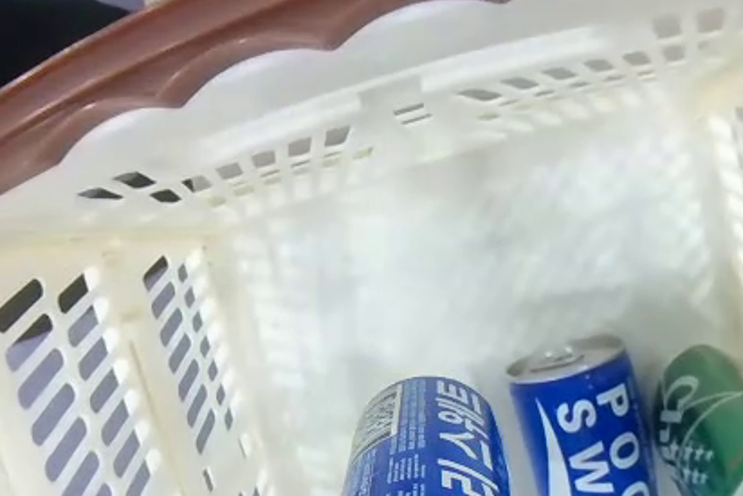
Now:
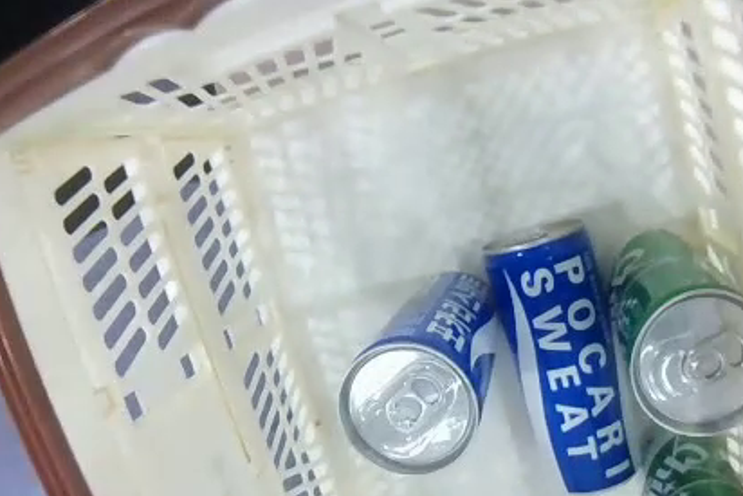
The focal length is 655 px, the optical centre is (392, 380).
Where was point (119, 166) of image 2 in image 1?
[78, 278]
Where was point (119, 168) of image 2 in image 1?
[78, 280]
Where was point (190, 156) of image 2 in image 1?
[162, 260]
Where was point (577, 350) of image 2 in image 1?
[620, 491]
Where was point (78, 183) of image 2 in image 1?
[25, 301]
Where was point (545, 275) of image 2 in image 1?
[586, 407]
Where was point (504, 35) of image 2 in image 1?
[535, 121]
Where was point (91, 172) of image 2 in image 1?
[41, 286]
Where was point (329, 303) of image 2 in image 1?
[322, 431]
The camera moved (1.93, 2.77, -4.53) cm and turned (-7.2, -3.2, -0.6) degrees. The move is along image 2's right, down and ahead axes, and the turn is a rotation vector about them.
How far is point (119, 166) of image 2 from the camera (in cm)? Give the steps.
In image 1: (78, 278)
Lens distortion: too large to triangulate
Depth by eye ≈ 24.4 cm
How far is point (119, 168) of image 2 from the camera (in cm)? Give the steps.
In image 1: (78, 280)
Lens distortion: too large to triangulate
Depth by eye ≈ 24.4 cm
